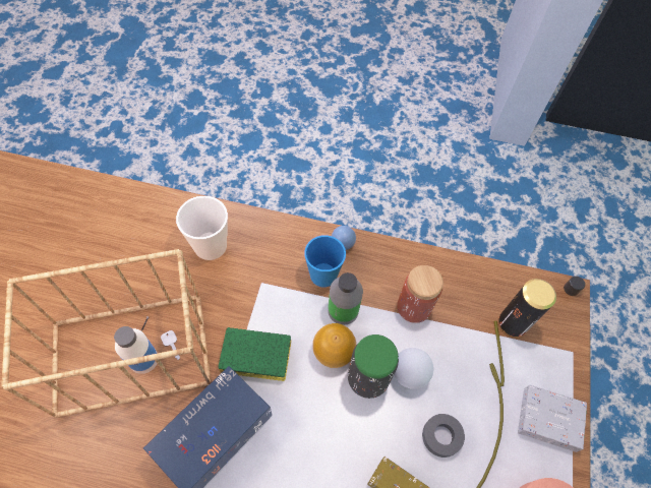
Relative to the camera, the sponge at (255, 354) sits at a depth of 92.3 cm.
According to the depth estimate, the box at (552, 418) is 88.9 cm from the camera.
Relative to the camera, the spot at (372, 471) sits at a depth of 86.7 cm.
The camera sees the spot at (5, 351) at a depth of 75.9 cm.
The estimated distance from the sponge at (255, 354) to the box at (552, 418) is 49.0 cm.
